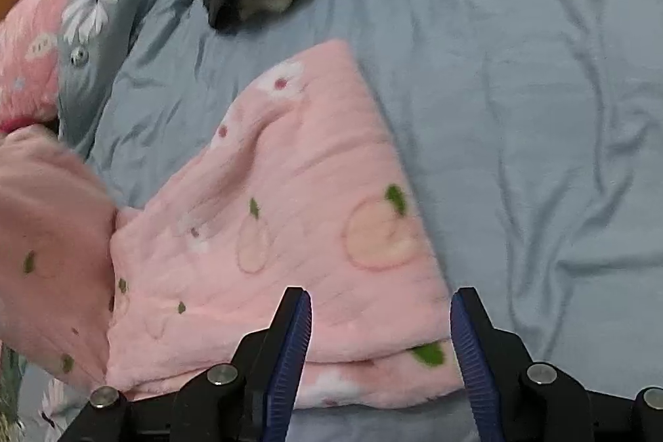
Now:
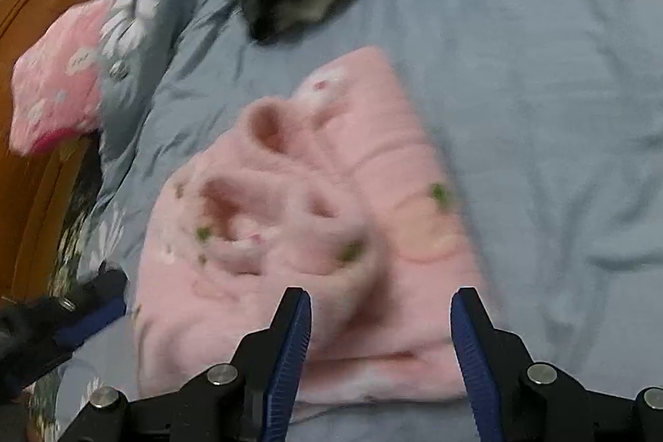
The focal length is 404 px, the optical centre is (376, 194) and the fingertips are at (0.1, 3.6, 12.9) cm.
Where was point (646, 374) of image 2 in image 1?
[613, 377]
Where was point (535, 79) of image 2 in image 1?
[505, 80]
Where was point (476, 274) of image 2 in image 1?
[438, 280]
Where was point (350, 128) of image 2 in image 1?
[307, 126]
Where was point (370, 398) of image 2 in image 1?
[331, 403]
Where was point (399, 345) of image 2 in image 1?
[361, 352]
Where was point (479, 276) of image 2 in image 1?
[442, 281]
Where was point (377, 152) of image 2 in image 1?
[333, 151]
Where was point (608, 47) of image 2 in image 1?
[582, 51]
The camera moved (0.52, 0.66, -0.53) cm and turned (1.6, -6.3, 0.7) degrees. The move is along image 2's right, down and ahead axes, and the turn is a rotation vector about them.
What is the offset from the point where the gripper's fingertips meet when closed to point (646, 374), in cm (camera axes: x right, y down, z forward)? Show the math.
In image 1: (613, 377)
Lens distortion: too large to triangulate
Depth by eye: about 15.1 cm
Right of the camera: about 13.3 cm
Down from the camera: about 8.8 cm
From the fingertips = (right, down, depth) - fingertips = (13.3, 8.8, 15.1) - (0.1, 3.6, 12.9) = (13.2, 5.2, 2.2) cm
Would closing now pinch that exact spot? no
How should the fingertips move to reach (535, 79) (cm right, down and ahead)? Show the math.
In image 1: (505, 80)
Lens distortion: too large to triangulate
Depth by eye: about 23.3 cm
Right of the camera: about 10.0 cm
Down from the camera: about -7.2 cm
From the fingertips = (right, down, depth) - fingertips = (10.0, -7.2, 23.3) - (0.1, 3.6, 12.9) = (9.9, -10.8, 10.4) cm
Would closing now pinch that exact spot? no
